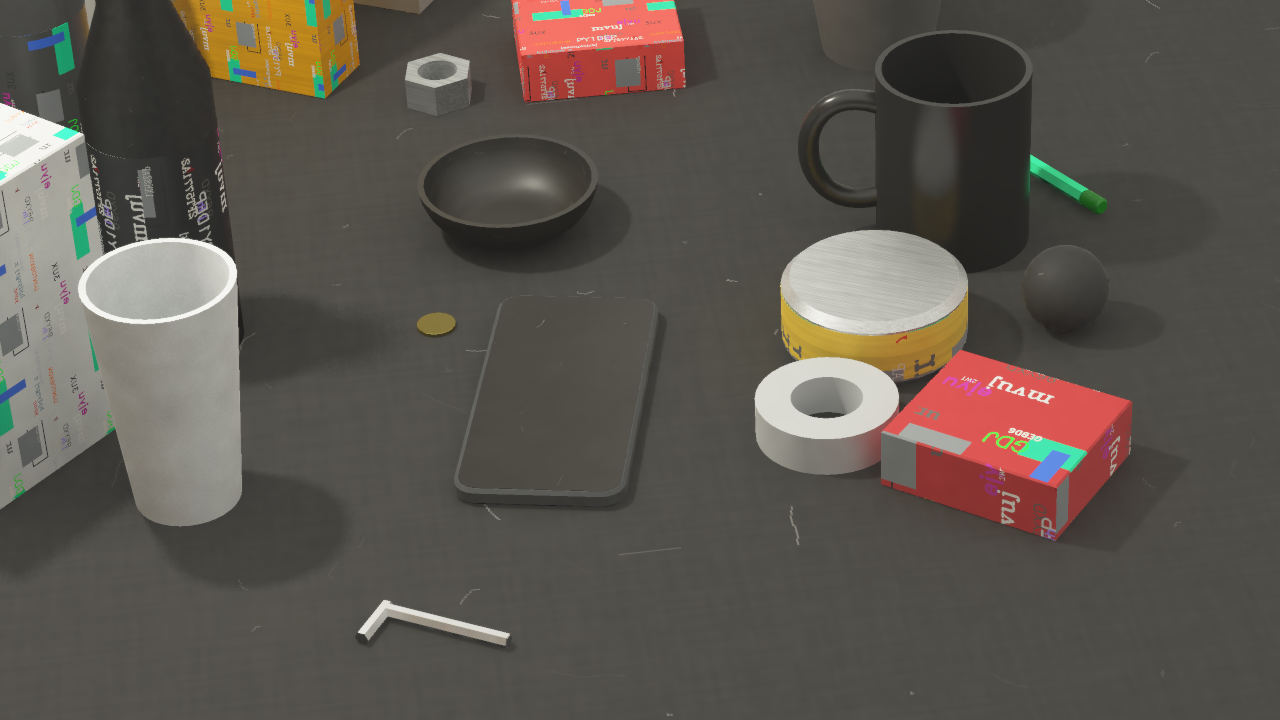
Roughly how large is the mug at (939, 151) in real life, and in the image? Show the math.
Physical size ≈ 10.9 cm
Edge pixels: (798, 148), (1030, 153)
Size in pixels = √((1030 - 798)² + (153 - 148)²) = 232 px
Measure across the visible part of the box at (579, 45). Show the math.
Physical size ≈ 8.5 cm
Edge pixels: (517, 51), (682, 37)
Size in pixels = √((682 - 517)² + (51 - 37)²) = 166 px
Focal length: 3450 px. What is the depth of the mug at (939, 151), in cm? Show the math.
Depth = focal length × physical size / size in pixels = 3450 × 10.9 / 232 = 162.1 cm
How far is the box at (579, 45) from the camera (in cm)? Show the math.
Depth = focal length × physical size / size in pixels = 3450 × 8.5 / 166 = 176.7 cm
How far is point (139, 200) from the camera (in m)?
1.534
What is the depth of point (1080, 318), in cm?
156.2
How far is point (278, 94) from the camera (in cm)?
179.9
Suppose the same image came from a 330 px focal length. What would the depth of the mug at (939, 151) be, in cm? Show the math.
Depth = focal length × physical size / size in pixels = 330 × 10.9 / 232 = 15.5 cm
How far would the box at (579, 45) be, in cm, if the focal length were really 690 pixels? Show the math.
Depth = focal length × physical size / size in pixels = 690 × 8.5 / 166 = 35.3 cm
